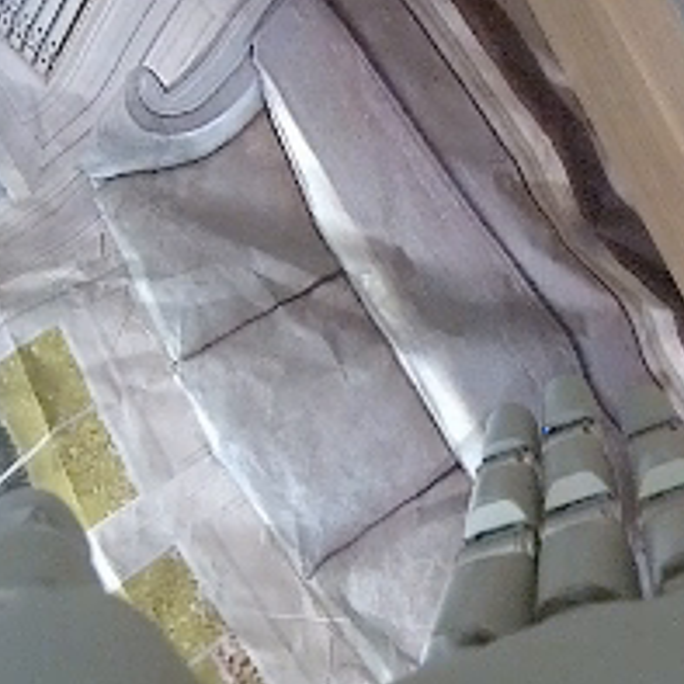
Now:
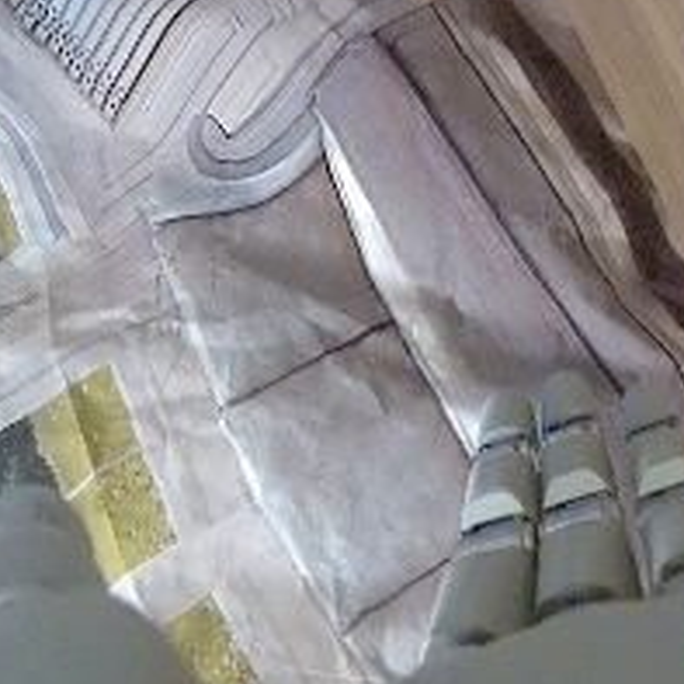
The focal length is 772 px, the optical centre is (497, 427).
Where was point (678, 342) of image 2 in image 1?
[620, 280]
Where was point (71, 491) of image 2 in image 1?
[28, 451]
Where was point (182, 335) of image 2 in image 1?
[131, 292]
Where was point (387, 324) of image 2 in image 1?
[337, 275]
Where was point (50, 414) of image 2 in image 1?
[1, 377]
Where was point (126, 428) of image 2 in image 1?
[80, 388]
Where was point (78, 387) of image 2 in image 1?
[28, 348]
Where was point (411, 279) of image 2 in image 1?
[359, 229]
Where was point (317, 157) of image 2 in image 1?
[259, 109]
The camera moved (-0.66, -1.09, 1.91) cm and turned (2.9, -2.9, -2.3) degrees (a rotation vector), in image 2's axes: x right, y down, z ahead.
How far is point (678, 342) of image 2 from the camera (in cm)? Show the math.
Match in image 1: (620, 280)
Lens distortion: small, but non-square pixels can throw off triangulation
Depth by eye ≈ 59.9 cm
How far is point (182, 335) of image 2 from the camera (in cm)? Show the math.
Match in image 1: (131, 292)
Lens distortion: small, but non-square pixels can throw off triangulation
Depth by eye ≈ 61.3 cm
